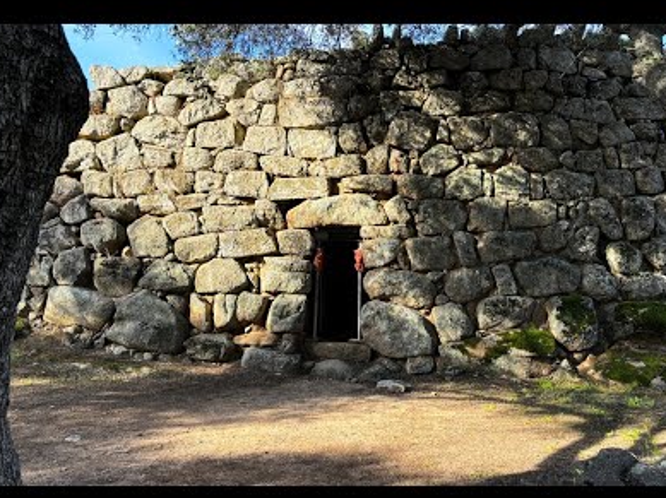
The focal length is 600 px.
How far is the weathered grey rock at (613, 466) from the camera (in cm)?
356.4
